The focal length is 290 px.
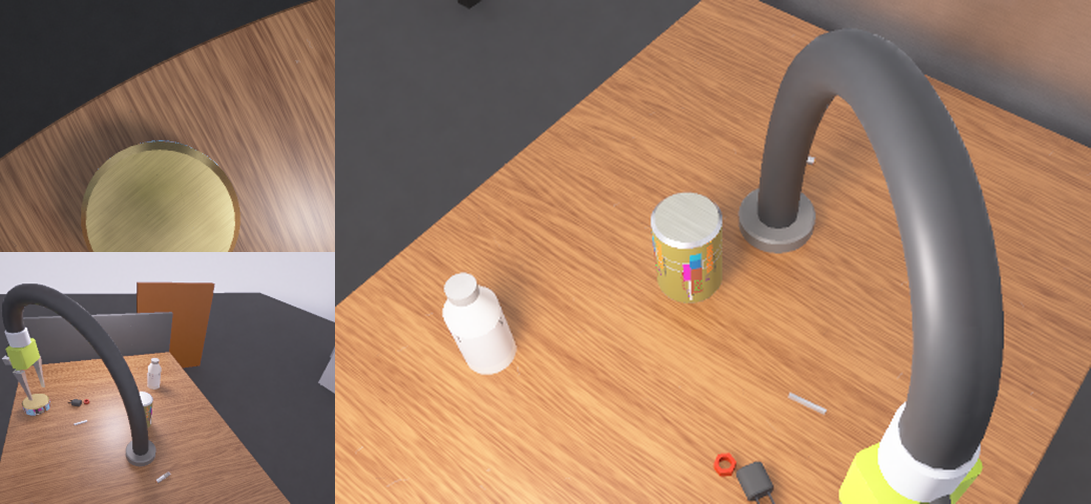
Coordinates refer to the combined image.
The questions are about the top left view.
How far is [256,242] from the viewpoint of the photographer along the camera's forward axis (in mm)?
174

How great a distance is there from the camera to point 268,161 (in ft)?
0.575

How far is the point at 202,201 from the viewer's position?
0.458ft

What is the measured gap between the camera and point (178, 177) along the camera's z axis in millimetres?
140

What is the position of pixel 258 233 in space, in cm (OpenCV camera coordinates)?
(5.9, 7.0, 17.4)

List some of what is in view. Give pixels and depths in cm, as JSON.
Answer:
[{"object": "can", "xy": [160, 217], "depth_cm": 13.9}]

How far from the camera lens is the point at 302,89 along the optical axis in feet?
0.581

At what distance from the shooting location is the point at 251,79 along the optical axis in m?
0.177

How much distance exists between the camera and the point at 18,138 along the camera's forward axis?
89.1 cm

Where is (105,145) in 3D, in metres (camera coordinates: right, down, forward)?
(-0.038, 0.011, 0.175)

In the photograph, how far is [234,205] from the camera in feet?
0.461
